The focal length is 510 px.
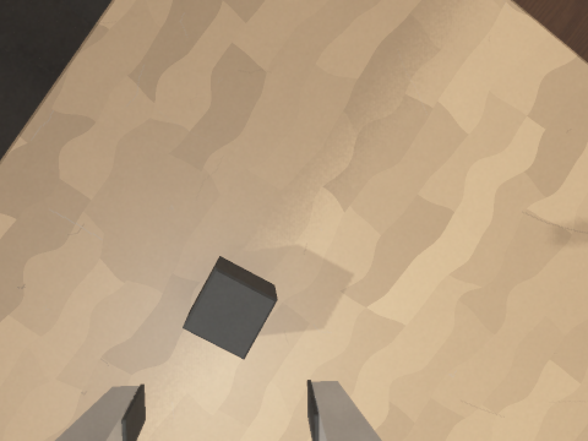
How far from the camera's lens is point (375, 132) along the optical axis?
27.1 cm

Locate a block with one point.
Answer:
(232, 308)

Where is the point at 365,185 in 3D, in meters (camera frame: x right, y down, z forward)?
(0.038, -0.019, 0.274)

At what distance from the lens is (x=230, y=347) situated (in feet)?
0.80

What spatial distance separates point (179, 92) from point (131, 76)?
0.083 ft

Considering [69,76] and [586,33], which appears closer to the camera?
[69,76]

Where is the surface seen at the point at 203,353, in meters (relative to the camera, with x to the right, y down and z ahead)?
(-0.049, 0.073, 0.276)

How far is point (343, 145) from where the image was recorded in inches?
10.65

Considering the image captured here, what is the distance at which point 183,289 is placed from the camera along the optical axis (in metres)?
0.27

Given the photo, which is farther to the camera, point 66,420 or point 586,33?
point 586,33

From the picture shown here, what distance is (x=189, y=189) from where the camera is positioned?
0.873 feet

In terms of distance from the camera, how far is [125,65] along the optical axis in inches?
10.12

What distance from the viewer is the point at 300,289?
277mm

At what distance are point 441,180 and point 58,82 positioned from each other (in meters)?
0.21

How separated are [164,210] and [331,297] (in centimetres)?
10.1

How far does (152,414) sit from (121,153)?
143 millimetres

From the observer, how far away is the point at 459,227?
11.04 inches
